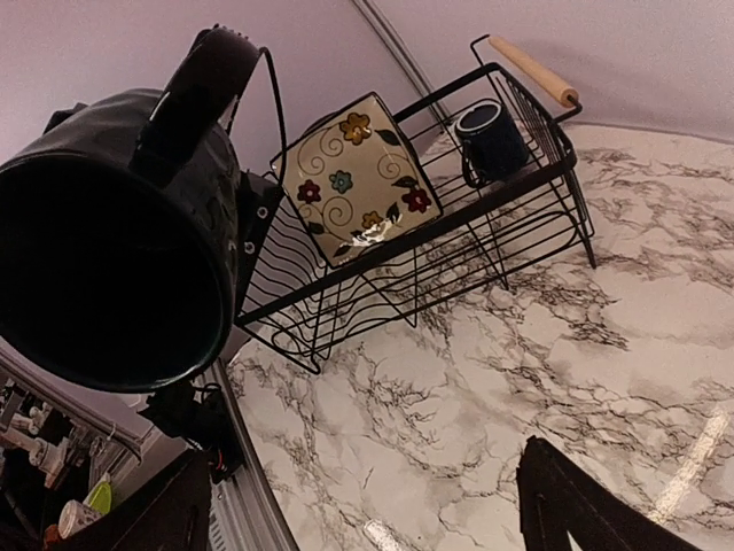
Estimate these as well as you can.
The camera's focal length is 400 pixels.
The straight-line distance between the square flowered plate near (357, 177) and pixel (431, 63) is 35.5 cm.
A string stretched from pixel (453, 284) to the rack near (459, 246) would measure 6.5 cm.
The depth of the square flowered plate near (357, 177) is 59.4 cm.
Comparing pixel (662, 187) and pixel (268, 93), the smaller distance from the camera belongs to pixel (662, 187).
